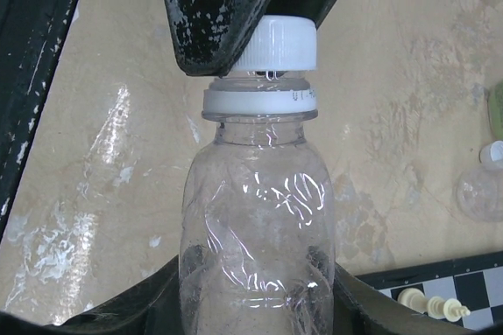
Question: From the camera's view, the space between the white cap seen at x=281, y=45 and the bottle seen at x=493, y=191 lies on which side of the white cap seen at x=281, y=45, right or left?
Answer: right

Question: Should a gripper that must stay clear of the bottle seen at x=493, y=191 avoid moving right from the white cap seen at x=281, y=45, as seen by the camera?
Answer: yes

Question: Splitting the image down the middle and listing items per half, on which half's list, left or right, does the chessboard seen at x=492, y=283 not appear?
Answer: left

